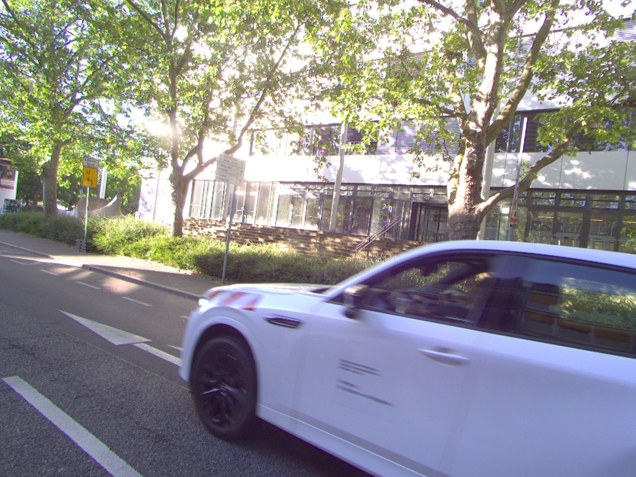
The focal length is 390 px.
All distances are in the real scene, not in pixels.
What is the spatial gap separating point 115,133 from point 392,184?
1546cm

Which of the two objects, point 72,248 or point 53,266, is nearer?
point 53,266

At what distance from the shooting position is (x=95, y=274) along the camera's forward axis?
37.3 ft

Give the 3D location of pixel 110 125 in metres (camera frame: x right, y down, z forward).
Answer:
(-11.07, -5.83, 21.86)

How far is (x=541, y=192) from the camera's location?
22.2m

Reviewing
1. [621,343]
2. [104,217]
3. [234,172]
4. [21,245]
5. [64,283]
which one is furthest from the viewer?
[104,217]

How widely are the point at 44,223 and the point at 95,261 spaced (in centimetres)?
834

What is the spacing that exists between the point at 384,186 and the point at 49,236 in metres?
17.0

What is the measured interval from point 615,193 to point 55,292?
2069cm

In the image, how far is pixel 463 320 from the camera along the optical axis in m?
3.44

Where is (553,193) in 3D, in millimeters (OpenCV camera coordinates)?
(13546, -2475, 21811)

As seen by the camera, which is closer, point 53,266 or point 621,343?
point 621,343

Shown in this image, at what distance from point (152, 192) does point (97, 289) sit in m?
30.2

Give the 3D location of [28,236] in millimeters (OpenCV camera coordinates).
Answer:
(-13829, -83, 19620)

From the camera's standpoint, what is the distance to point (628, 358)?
111 inches

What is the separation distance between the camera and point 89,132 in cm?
2354

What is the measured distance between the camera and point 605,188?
1687cm

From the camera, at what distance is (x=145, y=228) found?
625 inches

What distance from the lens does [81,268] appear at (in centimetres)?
1227

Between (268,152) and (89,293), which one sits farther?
(268,152)

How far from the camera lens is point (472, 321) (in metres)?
3.48

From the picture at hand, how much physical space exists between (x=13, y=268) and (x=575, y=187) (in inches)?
829

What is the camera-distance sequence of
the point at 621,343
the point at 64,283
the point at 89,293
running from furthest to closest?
the point at 64,283, the point at 89,293, the point at 621,343
